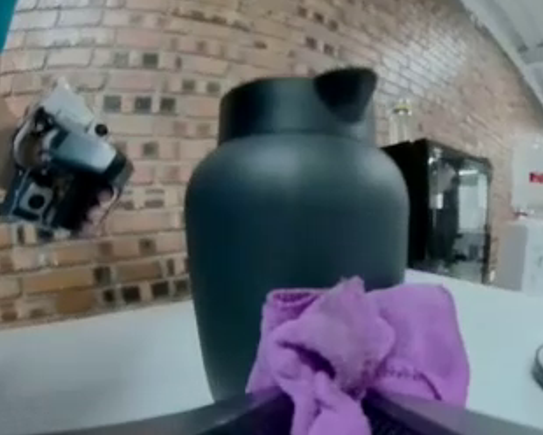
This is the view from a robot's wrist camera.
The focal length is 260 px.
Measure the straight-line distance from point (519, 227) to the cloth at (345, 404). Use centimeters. They're about 153 centimeters apart.
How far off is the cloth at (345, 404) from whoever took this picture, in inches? The cloth at (345, 404) sits about 3 inches away.
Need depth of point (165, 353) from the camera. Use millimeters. That's 253 millimeters.
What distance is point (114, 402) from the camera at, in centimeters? Its depth is about 17 centimeters.
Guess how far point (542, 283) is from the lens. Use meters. 0.88 meters from the camera.
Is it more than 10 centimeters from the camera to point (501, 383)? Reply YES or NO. YES.
